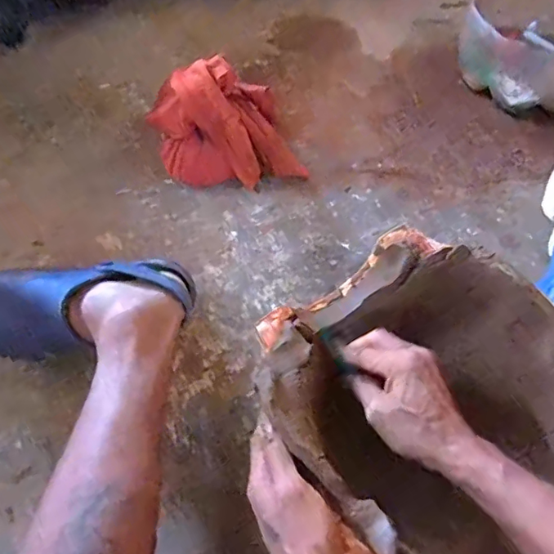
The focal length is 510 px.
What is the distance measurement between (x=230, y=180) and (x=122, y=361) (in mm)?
341

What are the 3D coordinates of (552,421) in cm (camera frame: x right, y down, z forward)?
(26.1, 13.6, 48.1)

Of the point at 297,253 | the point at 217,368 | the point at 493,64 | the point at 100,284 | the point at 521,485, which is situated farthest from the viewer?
the point at 493,64

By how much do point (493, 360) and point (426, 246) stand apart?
5.21 inches

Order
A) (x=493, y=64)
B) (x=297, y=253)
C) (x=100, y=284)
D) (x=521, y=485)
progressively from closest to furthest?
(x=521, y=485) → (x=100, y=284) → (x=297, y=253) → (x=493, y=64)

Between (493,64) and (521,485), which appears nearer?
(521,485)

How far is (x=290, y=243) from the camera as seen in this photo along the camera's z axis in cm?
70.5

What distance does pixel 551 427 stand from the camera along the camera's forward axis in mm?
484

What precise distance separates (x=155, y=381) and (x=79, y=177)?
1.348 feet

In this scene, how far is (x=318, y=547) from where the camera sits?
0.36 metres

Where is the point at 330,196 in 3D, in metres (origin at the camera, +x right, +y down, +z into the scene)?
(0.079, -0.118, 0.748)

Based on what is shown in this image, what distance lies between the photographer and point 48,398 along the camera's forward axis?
0.59 m

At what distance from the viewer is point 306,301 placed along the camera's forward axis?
657 millimetres

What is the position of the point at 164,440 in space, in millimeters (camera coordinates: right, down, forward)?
(-123, 179, 558)

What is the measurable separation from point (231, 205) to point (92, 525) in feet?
1.50

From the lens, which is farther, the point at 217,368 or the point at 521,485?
the point at 217,368

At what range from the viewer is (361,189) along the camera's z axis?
75.7cm

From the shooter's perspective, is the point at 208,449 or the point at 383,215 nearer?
the point at 208,449

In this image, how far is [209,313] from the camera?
2.125ft

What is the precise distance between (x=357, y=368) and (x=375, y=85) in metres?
0.55

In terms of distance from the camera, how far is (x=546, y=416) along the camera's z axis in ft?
1.59

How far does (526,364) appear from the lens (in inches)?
19.13

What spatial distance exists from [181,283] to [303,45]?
57.6cm
